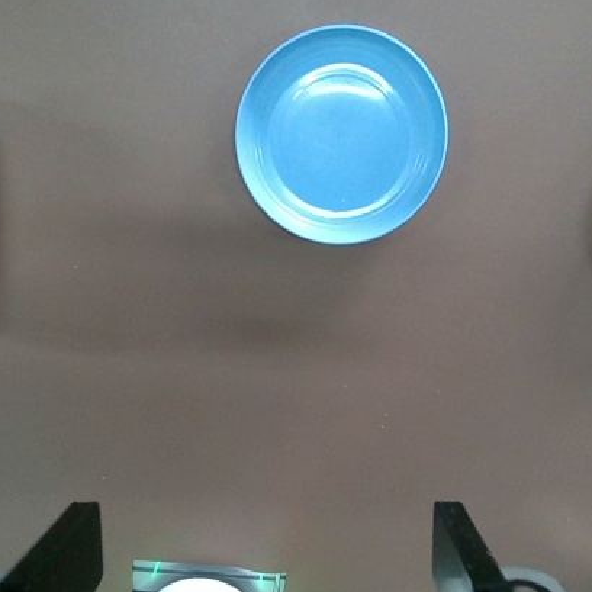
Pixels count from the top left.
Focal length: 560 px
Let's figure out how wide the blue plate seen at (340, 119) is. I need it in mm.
198

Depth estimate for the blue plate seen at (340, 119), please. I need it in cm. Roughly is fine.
54

